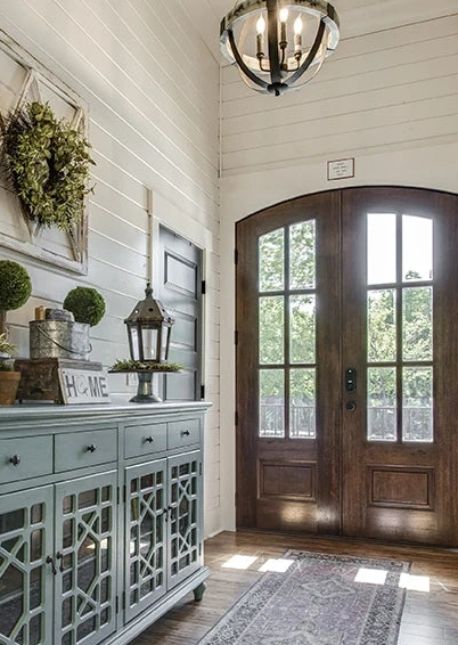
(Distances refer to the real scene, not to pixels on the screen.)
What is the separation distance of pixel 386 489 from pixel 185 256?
2187 mm

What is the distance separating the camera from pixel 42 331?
7.60 feet

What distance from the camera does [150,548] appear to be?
2.56 metres

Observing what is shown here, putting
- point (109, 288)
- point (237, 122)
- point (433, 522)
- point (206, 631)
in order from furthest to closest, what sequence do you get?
point (237, 122)
point (433, 522)
point (109, 288)
point (206, 631)

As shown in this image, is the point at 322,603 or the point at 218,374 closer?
the point at 322,603

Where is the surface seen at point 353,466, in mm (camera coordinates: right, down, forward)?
(898, 1053, 4467)

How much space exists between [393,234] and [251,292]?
1115 mm

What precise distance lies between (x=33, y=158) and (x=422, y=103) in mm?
3152

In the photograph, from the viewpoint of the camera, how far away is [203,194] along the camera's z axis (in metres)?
4.73

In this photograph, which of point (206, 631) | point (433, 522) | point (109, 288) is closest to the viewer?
point (206, 631)

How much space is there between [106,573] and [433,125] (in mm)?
3809

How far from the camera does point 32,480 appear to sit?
1780mm

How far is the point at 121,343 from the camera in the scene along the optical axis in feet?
11.0

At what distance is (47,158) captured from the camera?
2563 millimetres

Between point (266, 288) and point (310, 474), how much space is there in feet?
4.79

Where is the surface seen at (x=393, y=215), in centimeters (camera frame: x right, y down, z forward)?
(117, -74, 463)

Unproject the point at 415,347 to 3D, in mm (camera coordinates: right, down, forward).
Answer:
(1299, 187, 4455)

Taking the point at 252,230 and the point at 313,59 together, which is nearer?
the point at 313,59

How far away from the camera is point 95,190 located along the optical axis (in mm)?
3154

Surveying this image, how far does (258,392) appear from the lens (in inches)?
189

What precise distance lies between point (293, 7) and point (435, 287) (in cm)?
246

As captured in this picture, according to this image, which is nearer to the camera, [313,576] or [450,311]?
[313,576]

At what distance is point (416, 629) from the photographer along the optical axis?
275cm
